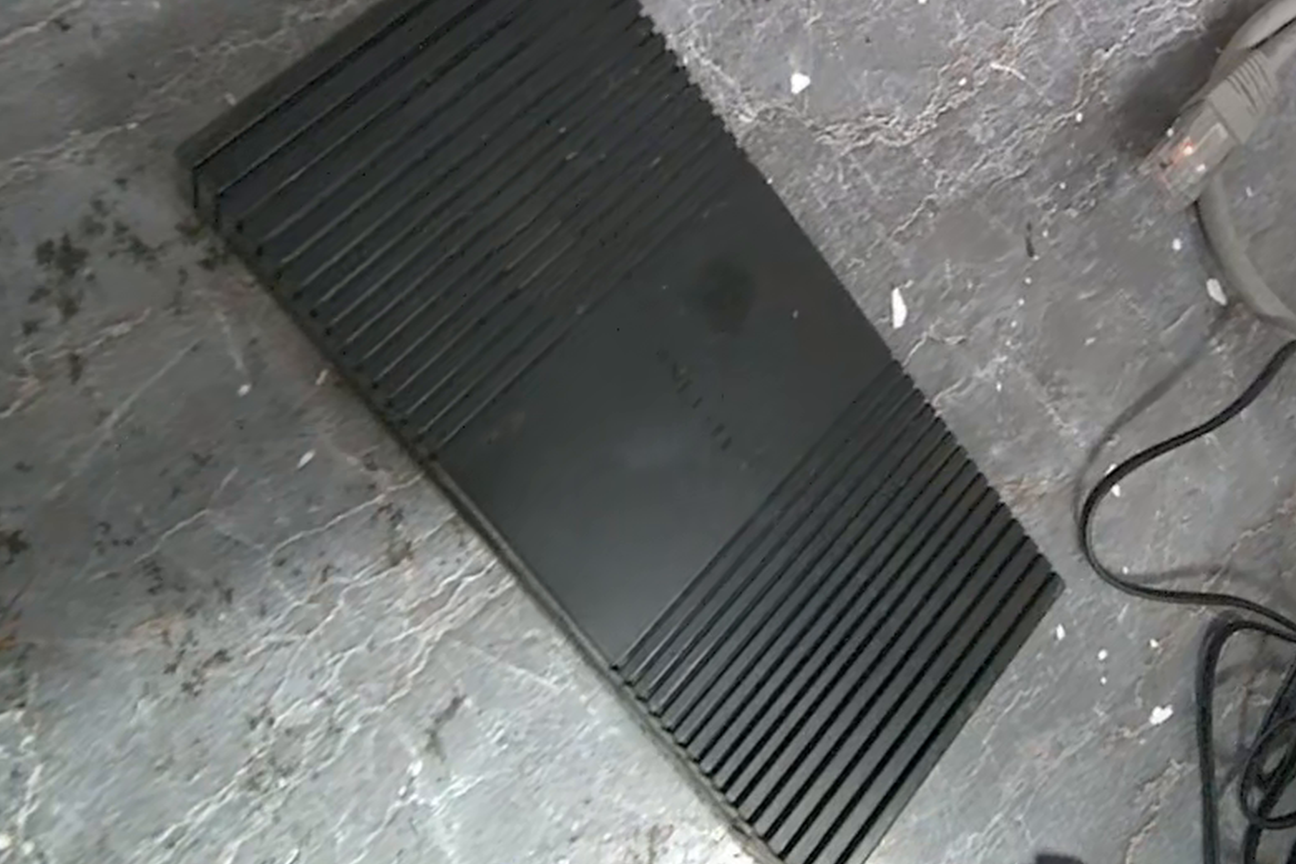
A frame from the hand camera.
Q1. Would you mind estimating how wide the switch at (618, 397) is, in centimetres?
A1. 6.7 cm.

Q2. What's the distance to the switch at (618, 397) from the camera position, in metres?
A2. 0.166 m.

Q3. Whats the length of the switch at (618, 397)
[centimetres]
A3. 13.7 cm.

